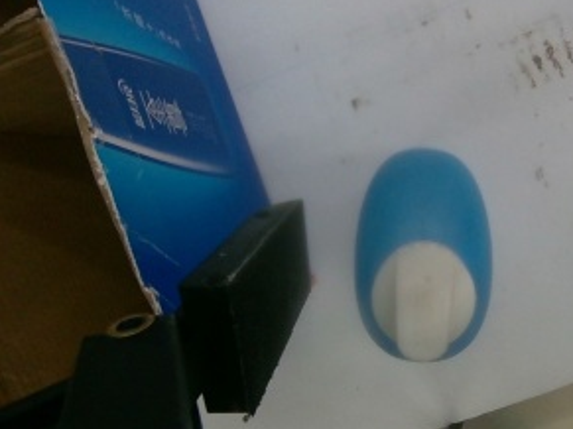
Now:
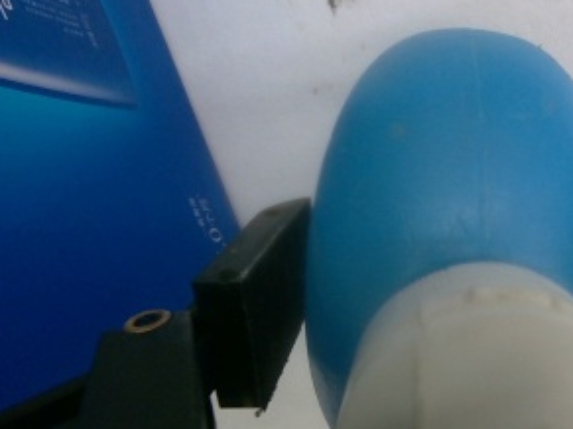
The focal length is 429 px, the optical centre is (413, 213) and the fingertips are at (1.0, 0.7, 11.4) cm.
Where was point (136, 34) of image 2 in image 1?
[231, 130]
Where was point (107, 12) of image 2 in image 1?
[218, 121]
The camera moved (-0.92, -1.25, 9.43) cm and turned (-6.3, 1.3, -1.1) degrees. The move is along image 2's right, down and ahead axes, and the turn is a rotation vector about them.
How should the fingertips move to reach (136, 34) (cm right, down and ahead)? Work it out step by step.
Match in image 1: (231, 130)
Lens distortion: small
With the camera's turn undone = (231, 130) rotated by (6.3, -1.3, 1.1) degrees = (216, 75)
Shift in x = 216 − 136 = 80 px
Pixels from centre = 216 − 413 = -197 px
Depth = (focal length × move right − pixels from centre × move ahead) / shift = (429 × (-0.92) − (-197) × 9.43) / 80 = (-394.68 − (-1857.71)) / 80 = 1463.03 / 80 = 18.3 cm
Right of the camera ≈ -12.0 cm
Down from the camera ≈ -7.7 cm
Offset = (right, down, depth) − fingertips = (-12.0, -7.7, 18.3) − (1.0, 0.7, 11.4) = (-13.0, -8.4, 6.9) cm
Between the fingers? no
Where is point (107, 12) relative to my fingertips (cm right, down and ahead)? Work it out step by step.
Match in image 1: (218, 121)
Lens distortion: small
With the camera's turn undone = (218, 121) rotated by (6.3, -1.3, 1.1) degrees = (202, 65)
Shift in x = 202 − 107 = 95 px
Pixels from centre = 202 − 413 = -211 px
Depth = (focal length × move right − pixels from centre × move ahead) / shift = (429 × (-0.92) − (-211) × 9.43) / 95 = (-394.68 − (-1989.73)) / 95 = 1595.05 / 95 = 16.8 cm
Right of the camera ≈ -12.2 cm
Down from the camera ≈ -7.9 cm
Offset = (right, down, depth) − fingertips = (-12.2, -7.9, 16.8) − (1.0, 0.7, 11.4) = (-13.2, -8.6, 5.4) cm
Between the fingers? no
